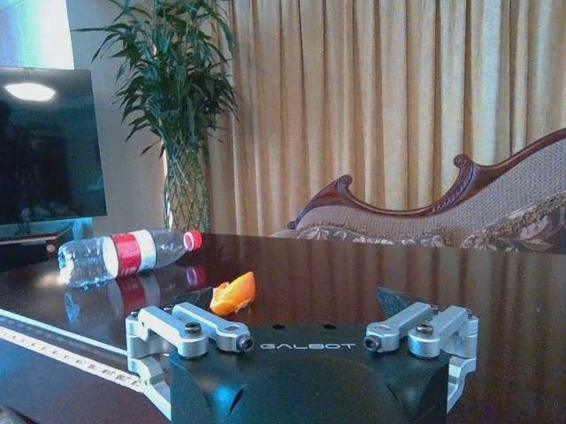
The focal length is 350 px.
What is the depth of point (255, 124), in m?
2.66
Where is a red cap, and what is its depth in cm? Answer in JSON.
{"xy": [193, 238], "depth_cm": 57.4}
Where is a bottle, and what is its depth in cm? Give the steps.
Pixel: (91, 261)
Edge pixels: (59, 266), (200, 244)
Span in the image = sqrt((200 - 59)^2 + (266 - 244)^2) = 143 px
Actual span ≈ 20.3 cm
Distance from the camera = focal length * actual span / span in the image = 350 * 20.3 / 143 = 49.7 cm
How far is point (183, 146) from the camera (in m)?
2.15
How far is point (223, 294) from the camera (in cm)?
35.6
